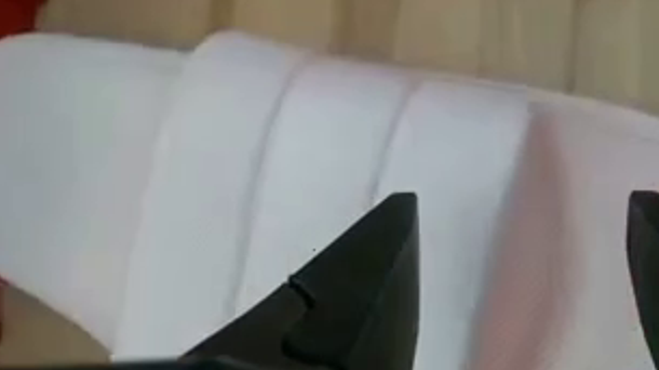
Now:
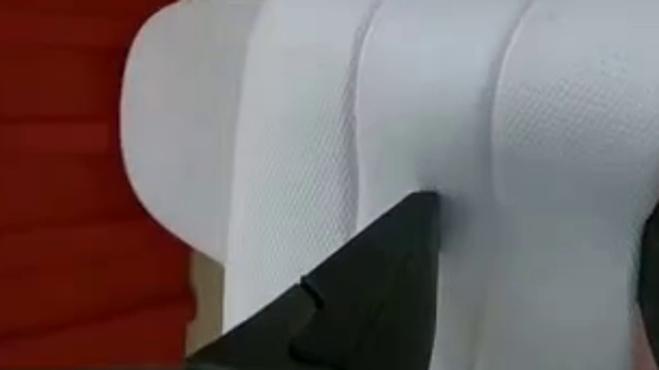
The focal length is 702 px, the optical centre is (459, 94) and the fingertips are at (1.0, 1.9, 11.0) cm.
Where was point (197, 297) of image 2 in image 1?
[2, 324]
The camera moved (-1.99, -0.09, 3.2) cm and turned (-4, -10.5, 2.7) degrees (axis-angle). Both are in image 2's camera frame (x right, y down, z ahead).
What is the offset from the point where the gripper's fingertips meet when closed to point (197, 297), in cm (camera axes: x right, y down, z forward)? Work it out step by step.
Match in image 1: (2, 324)
Lens distortion: small
Without the rotation = (2, 324) rotated by (4, 10.5, -2.7) degrees = (183, 269)
Shift in y = 269 − 297 = -28 px
Pixels from centre = 269 − 94 = 175 px
Depth = (focal length × move down − pixels from centre × move ahead) ÷ shift = (702 × (-0.09) − 175 × 3.2) ÷ (-28) = (-63.18 − 560) ÷ (-28) = -623.18 ÷ (-28) = 22.3 cm
Right of the camera = (x − centre x) × depth ÷ focal length = (197 − 459) × 22.3 ÷ 702 = -8.3 cm
Down from the camera = (y − centre y) × depth ÷ focal length = (297 − 94) × 22.3 ÷ 702 = 6.4 cm
Offset = (right, down, depth) − fingertips = (-8.3, 6.4, 22.3) − (1.0, 1.9, 11.0) = (-9.3, 4.5, 11.3) cm
Between the fingers? no
